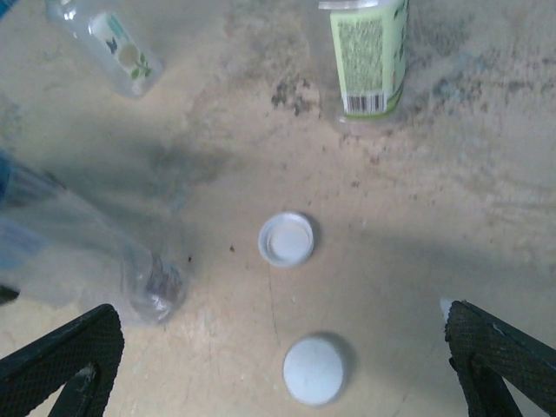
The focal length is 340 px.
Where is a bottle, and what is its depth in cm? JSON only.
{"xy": [107, 34], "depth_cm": 32.5}
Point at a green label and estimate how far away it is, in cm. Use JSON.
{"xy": [369, 35], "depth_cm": 19.1}
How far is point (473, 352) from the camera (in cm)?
8.1
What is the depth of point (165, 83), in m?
0.387
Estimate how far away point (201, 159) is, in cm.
31.9
